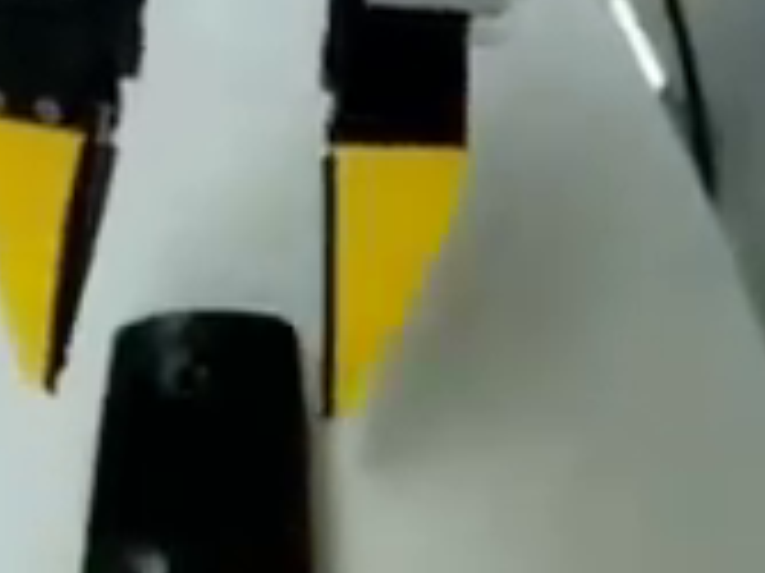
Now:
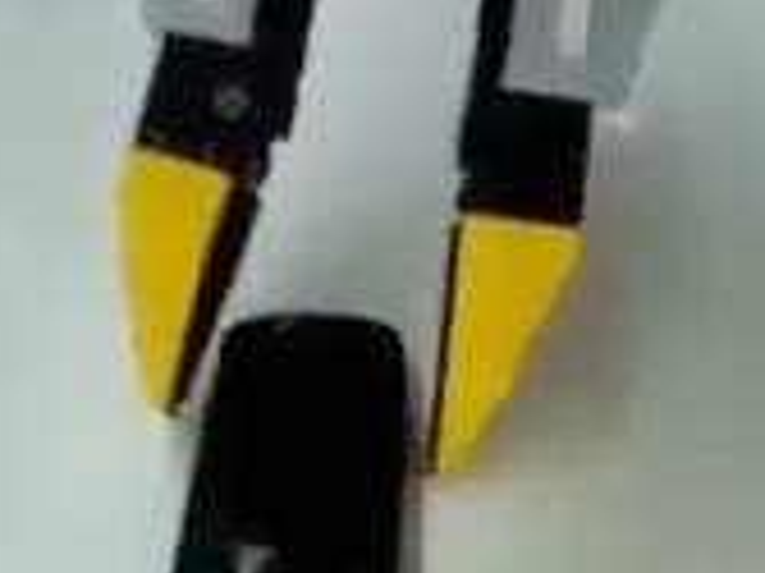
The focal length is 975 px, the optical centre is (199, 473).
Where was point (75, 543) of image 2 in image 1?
out of view
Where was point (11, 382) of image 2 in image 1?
out of view
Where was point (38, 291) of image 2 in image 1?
out of view
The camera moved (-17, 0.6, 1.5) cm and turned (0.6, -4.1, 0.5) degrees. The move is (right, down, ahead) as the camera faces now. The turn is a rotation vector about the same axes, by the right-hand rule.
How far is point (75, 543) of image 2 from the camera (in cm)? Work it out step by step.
Same point in image 1: out of view, so can't triangulate
Estimated depth ≈ 18.4 cm
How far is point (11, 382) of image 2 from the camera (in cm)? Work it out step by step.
Same point in image 1: out of view, so can't triangulate
Estimated depth ≈ 21.5 cm
